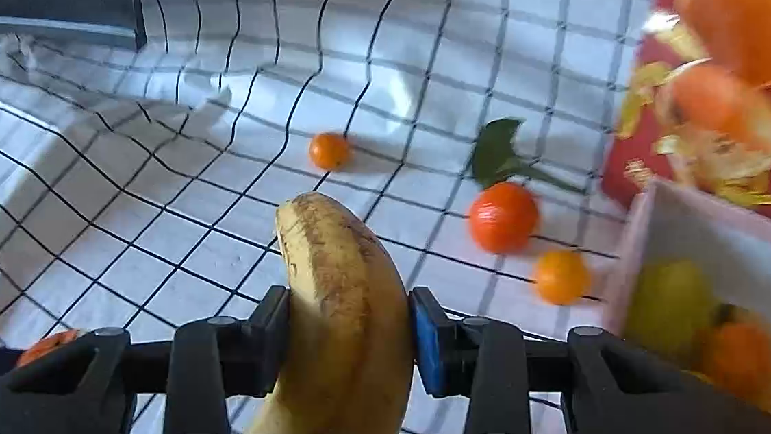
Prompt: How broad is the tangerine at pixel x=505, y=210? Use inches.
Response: To grasp the tangerine at pixel x=505, y=210, the gripper must open about 1.6 inches.

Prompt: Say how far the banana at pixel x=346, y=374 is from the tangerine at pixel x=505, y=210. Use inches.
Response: As the crow flies, the banana at pixel x=346, y=374 to the tangerine at pixel x=505, y=210 is 8.4 inches.

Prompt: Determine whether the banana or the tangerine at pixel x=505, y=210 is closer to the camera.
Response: Between the banana and the tangerine at pixel x=505, y=210, the lens is nearest to the banana.

